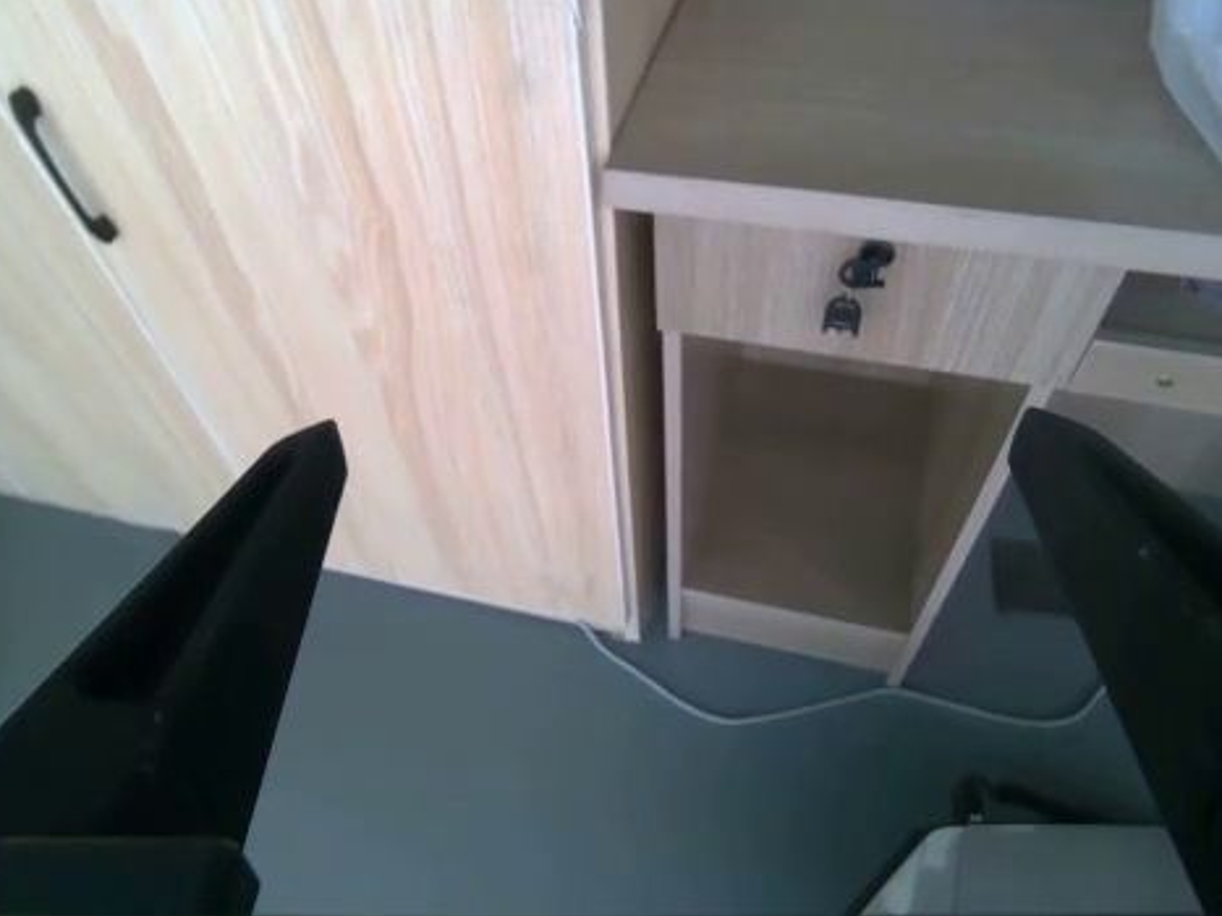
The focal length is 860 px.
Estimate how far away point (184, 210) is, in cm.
64.1
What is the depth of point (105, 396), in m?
0.879
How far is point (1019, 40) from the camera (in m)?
0.613
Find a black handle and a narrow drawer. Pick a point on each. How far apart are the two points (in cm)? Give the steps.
Black handle: at (27, 108), depth ≈ 58.8 cm
Narrow drawer: at (974, 312), depth ≈ 58.0 cm
Difference across the image ≈ 66.7 cm
Depth difference = 58.8 − 58.0 = 0.8 cm
Distance = √(difference across the image² + depth difference²) = √(66.7² + 0.8²) = 66.7 cm
